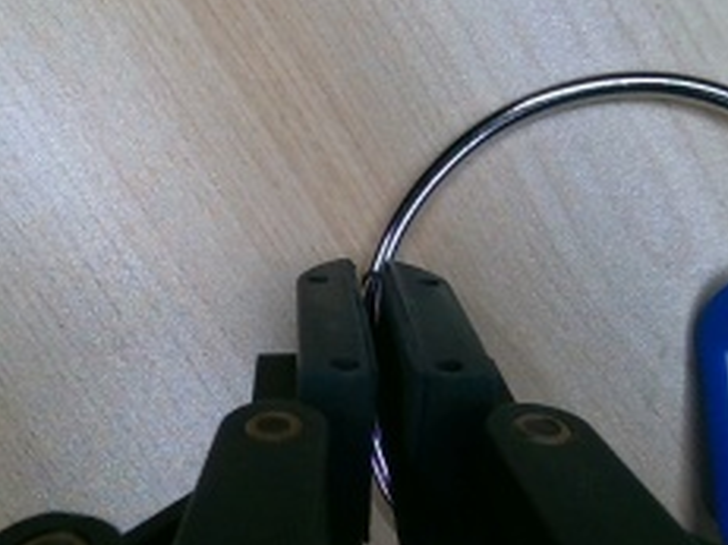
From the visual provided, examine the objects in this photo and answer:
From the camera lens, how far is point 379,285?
10.4 cm

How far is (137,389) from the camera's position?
0.352 feet

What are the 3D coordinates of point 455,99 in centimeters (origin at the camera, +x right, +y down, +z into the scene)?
(1.4, -2.7, 11.0)

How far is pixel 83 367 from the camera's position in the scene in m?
0.107

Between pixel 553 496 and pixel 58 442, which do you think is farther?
pixel 58 442

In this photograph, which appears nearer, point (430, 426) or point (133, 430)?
point (430, 426)

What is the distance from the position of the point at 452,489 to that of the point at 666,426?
0.161 ft

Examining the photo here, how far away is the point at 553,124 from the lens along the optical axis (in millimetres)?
110

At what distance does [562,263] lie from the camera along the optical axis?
11.0 centimetres

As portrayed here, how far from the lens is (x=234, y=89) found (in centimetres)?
10.9

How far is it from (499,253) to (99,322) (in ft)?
0.213

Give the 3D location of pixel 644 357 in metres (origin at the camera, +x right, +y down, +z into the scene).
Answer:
(0.044, 0.013, 0.110)

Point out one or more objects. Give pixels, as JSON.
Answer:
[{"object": "metal key ring", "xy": [653, 92]}]

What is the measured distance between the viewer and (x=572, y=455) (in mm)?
69

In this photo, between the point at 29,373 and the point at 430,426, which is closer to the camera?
the point at 430,426

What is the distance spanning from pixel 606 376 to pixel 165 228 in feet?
0.242

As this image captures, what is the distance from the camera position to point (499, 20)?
11.0 cm

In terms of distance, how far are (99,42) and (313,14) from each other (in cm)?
3.5
